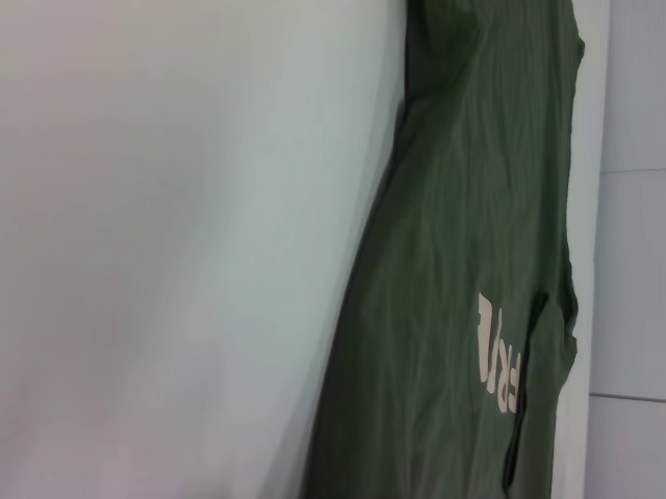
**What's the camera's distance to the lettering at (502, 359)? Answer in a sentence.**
Judging by eye, the lettering at (502, 359) is 17.4 inches from the camera.

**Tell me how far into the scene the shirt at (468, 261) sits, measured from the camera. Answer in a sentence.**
The shirt at (468, 261) lies at roughly 13.8 inches from the camera.

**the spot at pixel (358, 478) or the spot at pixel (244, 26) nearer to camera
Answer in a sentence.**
Comparing the spot at pixel (358, 478) with the spot at pixel (244, 26), the nearer to the camera is the spot at pixel (244, 26).

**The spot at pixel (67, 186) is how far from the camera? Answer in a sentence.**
The photo places the spot at pixel (67, 186) at a depth of 4.8 inches.

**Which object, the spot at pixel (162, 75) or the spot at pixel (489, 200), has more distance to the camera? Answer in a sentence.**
Between the spot at pixel (162, 75) and the spot at pixel (489, 200), the one lying at greater depth is the spot at pixel (489, 200).

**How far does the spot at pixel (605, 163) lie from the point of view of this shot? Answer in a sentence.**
The photo places the spot at pixel (605, 163) at a depth of 42.2 inches.

